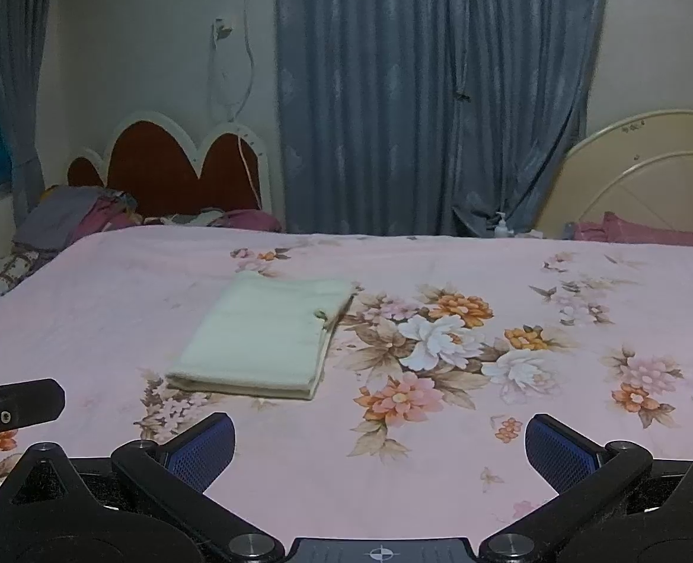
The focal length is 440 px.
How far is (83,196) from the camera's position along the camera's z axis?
6.440 ft

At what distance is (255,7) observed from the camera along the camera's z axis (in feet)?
5.852

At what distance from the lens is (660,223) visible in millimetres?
1671

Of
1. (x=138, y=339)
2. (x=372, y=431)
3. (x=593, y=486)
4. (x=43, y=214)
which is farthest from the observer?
(x=43, y=214)

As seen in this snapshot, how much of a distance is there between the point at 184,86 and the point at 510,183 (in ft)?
5.420

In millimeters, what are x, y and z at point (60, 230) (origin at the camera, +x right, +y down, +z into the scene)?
(-1385, -265, 1807)

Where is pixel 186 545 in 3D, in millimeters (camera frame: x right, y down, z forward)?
(-25, 38, 54)

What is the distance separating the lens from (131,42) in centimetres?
195.0

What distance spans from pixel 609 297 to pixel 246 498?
0.626 meters

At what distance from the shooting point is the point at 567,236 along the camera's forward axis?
1.783m

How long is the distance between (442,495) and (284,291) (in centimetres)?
40.2

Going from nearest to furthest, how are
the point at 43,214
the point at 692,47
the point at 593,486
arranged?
the point at 593,486, the point at 692,47, the point at 43,214

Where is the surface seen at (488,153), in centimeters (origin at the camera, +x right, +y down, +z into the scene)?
(60.1, -56.2, 178.4)

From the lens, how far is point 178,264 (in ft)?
2.746

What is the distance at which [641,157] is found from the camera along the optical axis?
1597mm

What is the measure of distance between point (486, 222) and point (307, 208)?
817mm

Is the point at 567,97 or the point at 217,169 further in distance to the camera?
the point at 217,169

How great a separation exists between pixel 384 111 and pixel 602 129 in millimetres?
966

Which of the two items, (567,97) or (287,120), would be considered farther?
(287,120)

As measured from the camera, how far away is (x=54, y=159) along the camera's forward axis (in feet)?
7.078

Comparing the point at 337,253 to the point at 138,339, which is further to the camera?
the point at 337,253

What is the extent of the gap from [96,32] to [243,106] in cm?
112.6

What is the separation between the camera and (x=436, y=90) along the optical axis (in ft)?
5.589
